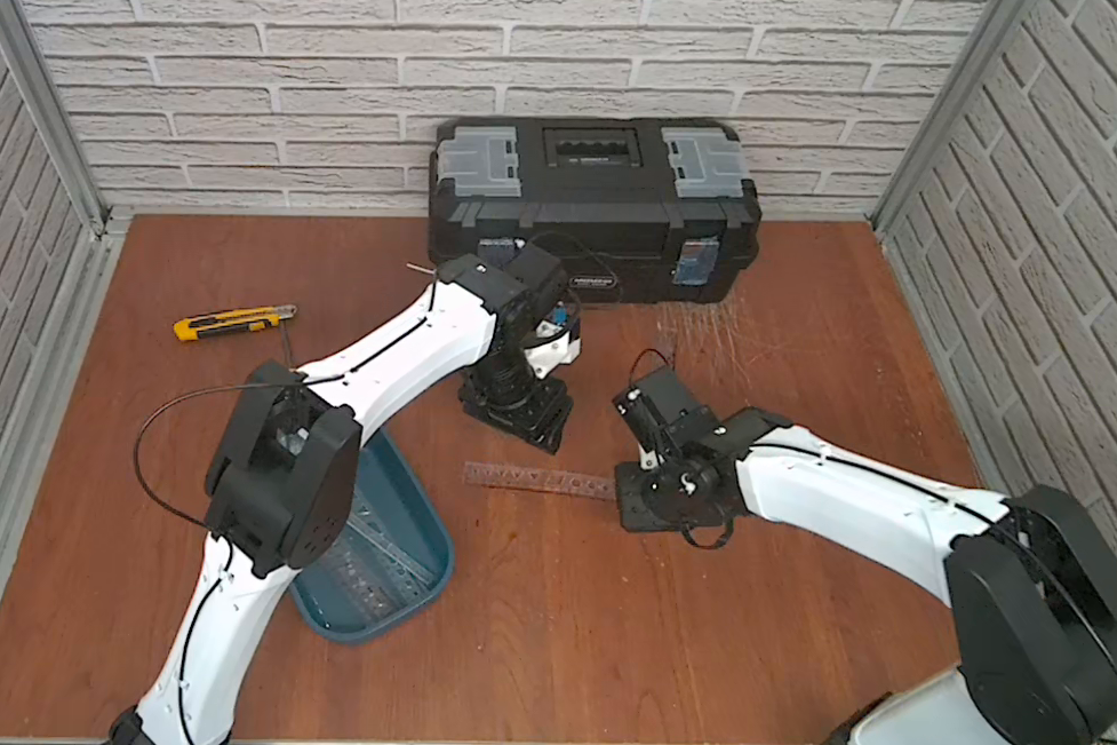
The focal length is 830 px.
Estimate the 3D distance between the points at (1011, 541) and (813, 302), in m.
0.67
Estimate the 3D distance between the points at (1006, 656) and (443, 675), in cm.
52.7
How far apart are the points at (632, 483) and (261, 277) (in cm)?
59.6
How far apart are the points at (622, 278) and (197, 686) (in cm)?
68.9
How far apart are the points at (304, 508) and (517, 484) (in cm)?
44.2
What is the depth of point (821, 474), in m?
0.58
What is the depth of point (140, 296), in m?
1.14
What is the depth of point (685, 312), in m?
1.13
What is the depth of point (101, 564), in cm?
90.2
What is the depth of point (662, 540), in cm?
91.8
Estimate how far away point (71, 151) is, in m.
1.15
